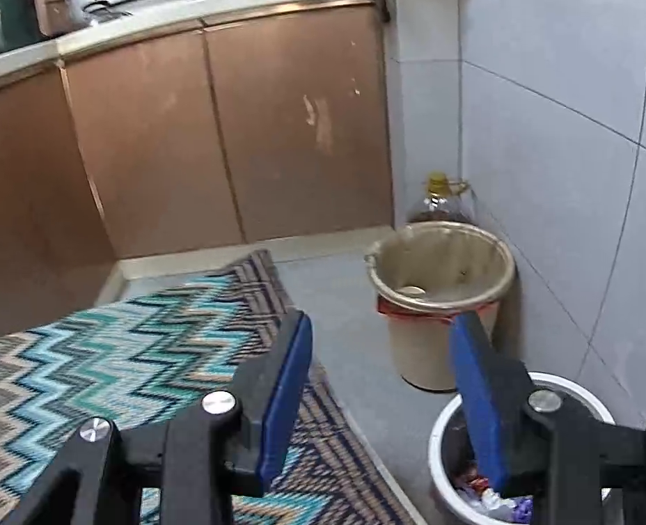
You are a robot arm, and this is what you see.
Who is nearer to the camera, pixel 115,42 or pixel 546,301? pixel 546,301
Verify: pixel 298,367 has smaller depth from the camera than pixel 406,52. Yes or no? Yes
Between pixel 406,52 and pixel 115,42, how far is it (millimetres)? A rough figure will do. Digits only. 756
Kindly provide the distance between pixel 548,354 and pixel 298,367. (in millimetres) A rough figure will do. Digits only. 684
Check whether the distance from the camera to pixel 548,354 exceeds 500 millimetres. Yes or no? Yes
Could you estimate how far pixel 102,184 is from the camera (millimetres)? A rough figure will do. Digits only. 1146
